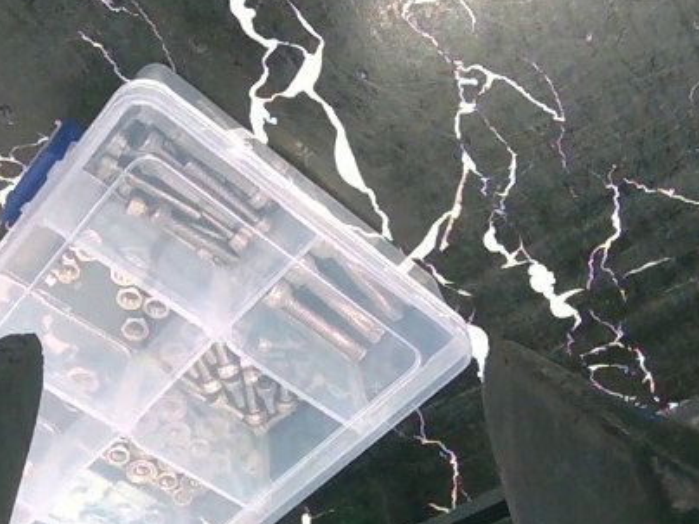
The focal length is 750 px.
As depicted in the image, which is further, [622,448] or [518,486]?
[518,486]

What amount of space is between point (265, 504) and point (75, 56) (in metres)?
0.166

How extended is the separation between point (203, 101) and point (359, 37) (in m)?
0.051

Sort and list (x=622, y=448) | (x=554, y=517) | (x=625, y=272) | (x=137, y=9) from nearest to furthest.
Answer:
(x=622, y=448) < (x=554, y=517) < (x=137, y=9) < (x=625, y=272)

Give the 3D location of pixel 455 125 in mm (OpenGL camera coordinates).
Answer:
(33, 44, -246)

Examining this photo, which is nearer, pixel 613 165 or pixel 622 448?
pixel 622 448

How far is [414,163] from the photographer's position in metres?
0.251

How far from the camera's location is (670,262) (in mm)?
284

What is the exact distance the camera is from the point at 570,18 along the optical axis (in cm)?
23.2

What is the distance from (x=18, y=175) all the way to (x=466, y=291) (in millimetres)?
162

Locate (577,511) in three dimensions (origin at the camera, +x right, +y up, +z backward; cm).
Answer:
(3.1, -3.5, -10.8)

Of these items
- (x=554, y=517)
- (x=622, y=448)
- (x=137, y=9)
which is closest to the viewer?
(x=622, y=448)

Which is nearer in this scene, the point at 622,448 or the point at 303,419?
the point at 622,448

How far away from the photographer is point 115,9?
8.36 inches

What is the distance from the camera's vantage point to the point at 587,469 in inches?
4.11

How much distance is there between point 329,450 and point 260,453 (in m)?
0.025

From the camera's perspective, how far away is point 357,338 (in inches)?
9.22

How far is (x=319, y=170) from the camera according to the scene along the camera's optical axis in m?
0.247

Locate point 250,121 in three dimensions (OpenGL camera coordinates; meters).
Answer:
(-0.032, 0.044, -0.236)

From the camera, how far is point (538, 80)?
24.2 cm

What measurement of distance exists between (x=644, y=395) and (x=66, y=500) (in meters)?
0.231

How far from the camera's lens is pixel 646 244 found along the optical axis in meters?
0.279

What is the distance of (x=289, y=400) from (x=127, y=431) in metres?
0.056
